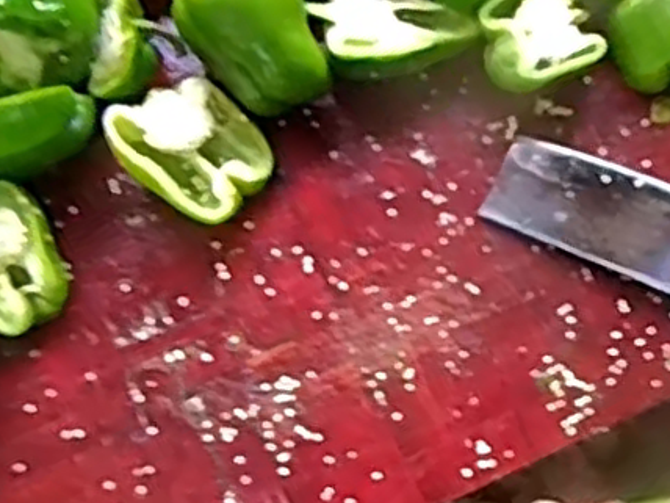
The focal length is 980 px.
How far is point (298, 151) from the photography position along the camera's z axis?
2.015ft

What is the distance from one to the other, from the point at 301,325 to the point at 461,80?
7.45 inches

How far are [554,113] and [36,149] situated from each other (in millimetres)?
311

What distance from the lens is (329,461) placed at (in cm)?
54.2

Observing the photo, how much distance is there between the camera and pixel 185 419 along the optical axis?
561 mm

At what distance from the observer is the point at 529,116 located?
2.007 ft

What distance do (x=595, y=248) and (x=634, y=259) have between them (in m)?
0.023

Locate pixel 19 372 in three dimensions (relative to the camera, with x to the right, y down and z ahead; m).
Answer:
(-0.183, 0.072, 0.580)

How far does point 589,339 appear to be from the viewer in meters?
0.556

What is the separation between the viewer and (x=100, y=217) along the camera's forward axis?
613 millimetres

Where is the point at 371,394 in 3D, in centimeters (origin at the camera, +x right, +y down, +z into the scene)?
(2.2, 8.2, 55.4)

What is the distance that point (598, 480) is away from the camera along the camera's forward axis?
2.515 feet

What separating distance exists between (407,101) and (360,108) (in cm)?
3.0

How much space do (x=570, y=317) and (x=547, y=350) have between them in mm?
25

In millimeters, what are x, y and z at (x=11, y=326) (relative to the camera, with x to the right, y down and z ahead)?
(-185, 45, 574)

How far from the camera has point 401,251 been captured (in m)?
0.586

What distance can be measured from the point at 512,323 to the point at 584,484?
0.268 metres

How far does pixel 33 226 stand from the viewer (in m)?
0.580
